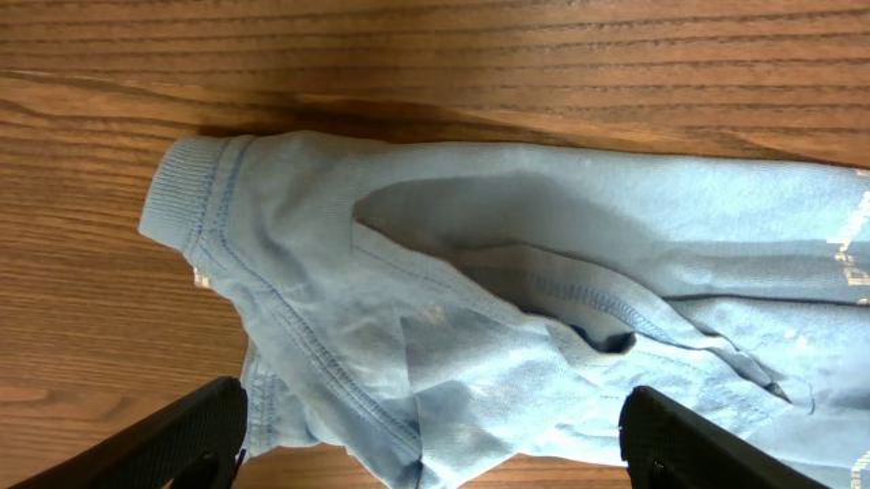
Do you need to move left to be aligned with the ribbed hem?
yep
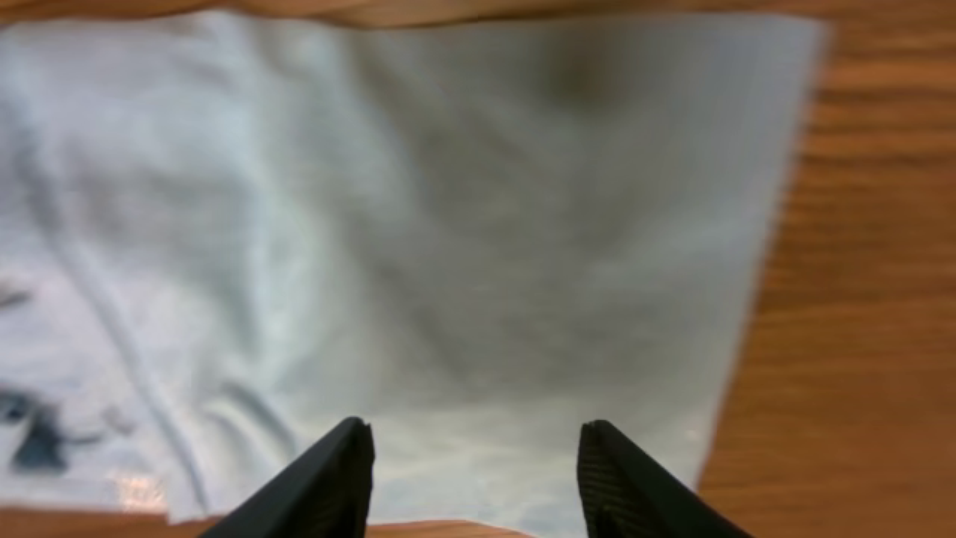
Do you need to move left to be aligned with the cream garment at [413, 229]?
yep
